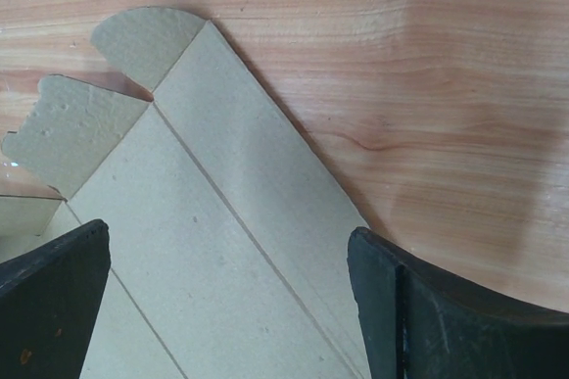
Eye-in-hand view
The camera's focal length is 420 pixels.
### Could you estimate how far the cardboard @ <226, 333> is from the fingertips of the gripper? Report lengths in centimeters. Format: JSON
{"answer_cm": 9.6}

